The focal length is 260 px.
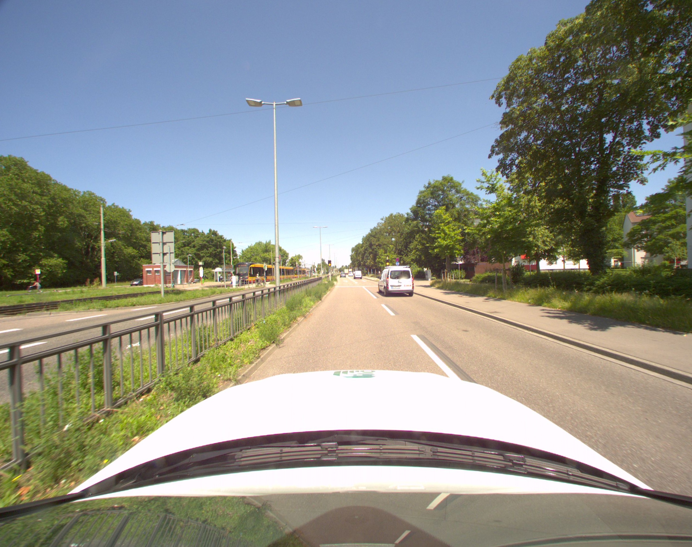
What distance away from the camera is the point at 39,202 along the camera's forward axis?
1706 inches

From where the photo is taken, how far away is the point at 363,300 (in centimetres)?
1389

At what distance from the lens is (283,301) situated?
33.4ft

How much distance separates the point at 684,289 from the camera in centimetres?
892

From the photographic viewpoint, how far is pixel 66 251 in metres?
49.4

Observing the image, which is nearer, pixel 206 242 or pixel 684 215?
pixel 684 215

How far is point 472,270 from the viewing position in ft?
111

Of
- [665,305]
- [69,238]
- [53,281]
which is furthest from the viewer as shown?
[69,238]

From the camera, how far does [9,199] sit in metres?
39.0

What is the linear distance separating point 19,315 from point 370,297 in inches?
647

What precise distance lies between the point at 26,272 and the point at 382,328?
221 ft

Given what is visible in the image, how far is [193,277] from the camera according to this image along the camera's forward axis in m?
48.3

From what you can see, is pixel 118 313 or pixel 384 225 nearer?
pixel 118 313

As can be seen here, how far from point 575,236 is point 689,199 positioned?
8.96 meters

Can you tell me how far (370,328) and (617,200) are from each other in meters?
13.5

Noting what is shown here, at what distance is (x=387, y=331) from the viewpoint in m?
6.62

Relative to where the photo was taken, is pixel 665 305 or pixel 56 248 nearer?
pixel 665 305

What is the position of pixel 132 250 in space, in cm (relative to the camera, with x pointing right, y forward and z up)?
(-5631, 6686, 552)

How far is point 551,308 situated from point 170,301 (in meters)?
19.5

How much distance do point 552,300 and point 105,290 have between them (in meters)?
37.6

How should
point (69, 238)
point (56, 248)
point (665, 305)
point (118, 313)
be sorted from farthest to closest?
1. point (56, 248)
2. point (69, 238)
3. point (118, 313)
4. point (665, 305)

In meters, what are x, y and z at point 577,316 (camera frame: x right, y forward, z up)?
(6.42, 7.34, -1.23)

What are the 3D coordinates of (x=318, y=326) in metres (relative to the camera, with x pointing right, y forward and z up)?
(-0.94, 7.39, -1.53)
